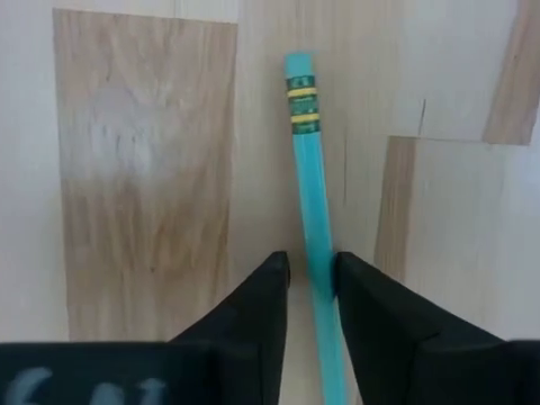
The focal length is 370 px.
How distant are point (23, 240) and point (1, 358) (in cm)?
7.4

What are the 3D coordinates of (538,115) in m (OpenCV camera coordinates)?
(0.075, -0.024, 0.100)

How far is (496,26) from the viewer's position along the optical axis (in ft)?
0.311

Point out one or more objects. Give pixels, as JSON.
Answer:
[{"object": "teal pencil", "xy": [305, 169]}]

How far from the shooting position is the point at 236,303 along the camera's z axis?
0.241 ft

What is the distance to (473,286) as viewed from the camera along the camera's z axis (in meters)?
0.112

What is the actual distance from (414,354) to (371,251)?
0.055 metres

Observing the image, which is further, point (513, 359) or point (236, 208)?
point (236, 208)

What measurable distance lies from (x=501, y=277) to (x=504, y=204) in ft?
0.078

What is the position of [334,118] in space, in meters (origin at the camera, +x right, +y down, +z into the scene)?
(0.018, -0.024, 0.102)

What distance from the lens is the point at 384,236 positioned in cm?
10.9

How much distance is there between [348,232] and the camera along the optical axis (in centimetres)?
10.9

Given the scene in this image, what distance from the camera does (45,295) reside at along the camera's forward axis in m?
0.103

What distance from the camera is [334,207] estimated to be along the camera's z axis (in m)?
0.108

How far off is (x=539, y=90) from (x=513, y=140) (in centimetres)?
1.5

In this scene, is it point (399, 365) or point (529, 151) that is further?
point (529, 151)

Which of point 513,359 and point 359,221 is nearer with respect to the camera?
point 513,359

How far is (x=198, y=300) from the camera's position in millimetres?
105
